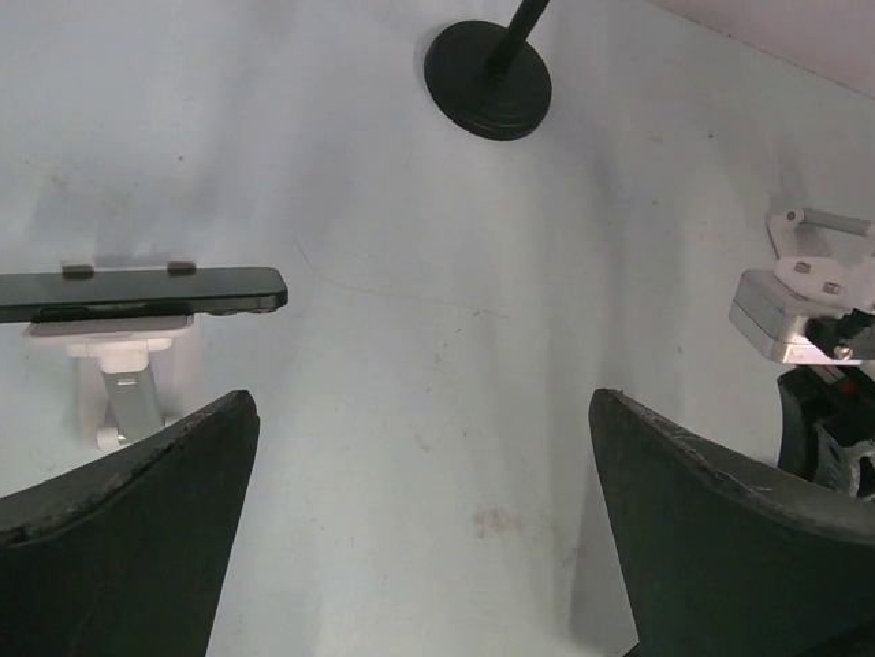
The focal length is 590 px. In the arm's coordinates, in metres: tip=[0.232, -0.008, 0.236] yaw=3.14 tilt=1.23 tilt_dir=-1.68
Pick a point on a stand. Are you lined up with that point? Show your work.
Stand: at (484, 69)
Where the gripper would land if it went straight down: (311, 479)
Offset right in the picture: about 0.119 m
Offset up in the picture: about 0.328 m
Picture right, in the arm's axes = (cos(yaw), sin(yaw)) = (cos(3.14), sin(3.14)) = (-1.000, 0.002)
Picture up, in the arm's axes = (-sin(yaw), cos(yaw)) = (-0.002, -1.000)
Move = offset right * picture right + offset up * picture up = 0.119 * (-1.000, 0.002) + 0.328 * (-0.002, -1.000) = (-0.120, -0.328) m
Goal = tip + move = (0.232, -0.008) + (-0.120, -0.328) = (0.112, -0.336) m
Length of the move = sqrt((-0.120)^2 + (-0.328)^2) = 0.349 m
Lined up (within 0.02 m)? 0.349 >= 0.02, so no
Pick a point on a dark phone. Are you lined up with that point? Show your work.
Dark phone: at (223, 290)
Where the gripper would land if it went straight down: (311, 479)
Offset right in the picture: about -0.057 m
Offset up in the picture: about 0.077 m
Picture right, in the arm's axes = (cos(yaw), sin(yaw)) = (cos(3.14), sin(3.14)) = (-1.000, 0.002)
Picture up, in the arm's axes = (-sin(yaw), cos(yaw)) = (-0.002, -1.000)
Move = offset right * picture right + offset up * picture up = -0.057 * (-1.000, 0.002) + 0.077 * (-0.002, -1.000) = (0.057, -0.077) m
Goal = tip + move = (0.232, -0.008) + (0.057, -0.077) = (0.289, -0.085) m
Length of the move = sqrt(0.057^2 + (-0.077)^2) = 0.096 m
Lined up (within 0.02 m)? 0.096 >= 0.02, so no
